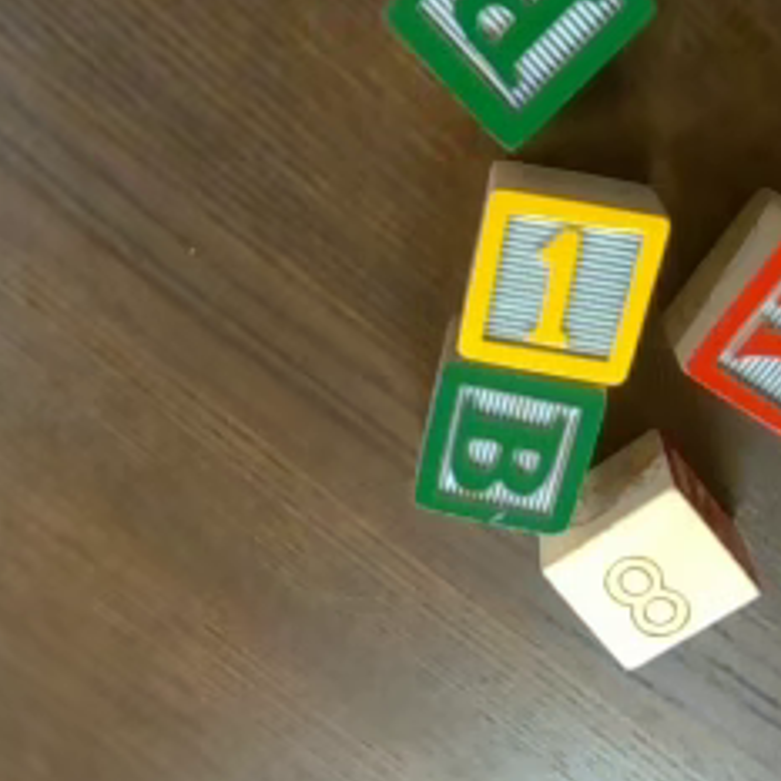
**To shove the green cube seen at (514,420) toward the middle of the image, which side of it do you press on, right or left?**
Right.

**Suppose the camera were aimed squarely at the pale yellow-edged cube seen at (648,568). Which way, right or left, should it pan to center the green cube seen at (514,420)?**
Left.

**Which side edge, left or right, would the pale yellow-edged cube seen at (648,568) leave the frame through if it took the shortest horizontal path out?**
Right.

